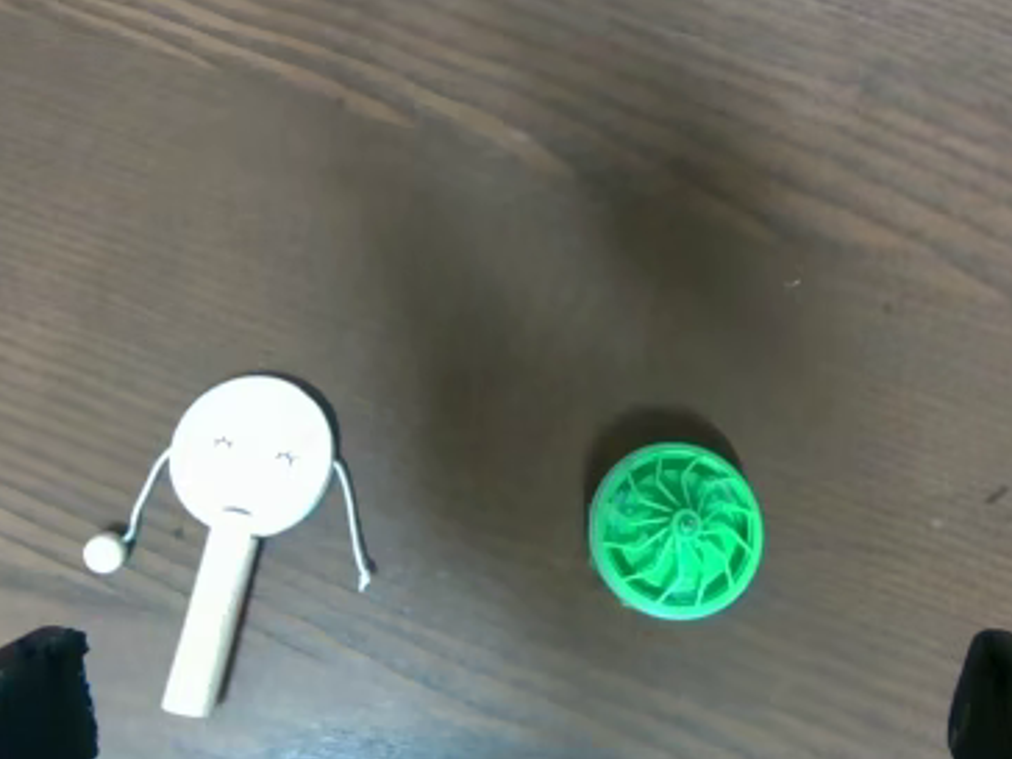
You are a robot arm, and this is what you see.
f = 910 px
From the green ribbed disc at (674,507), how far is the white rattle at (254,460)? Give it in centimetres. 13.0 centimeters
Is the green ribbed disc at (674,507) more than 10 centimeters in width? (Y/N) N
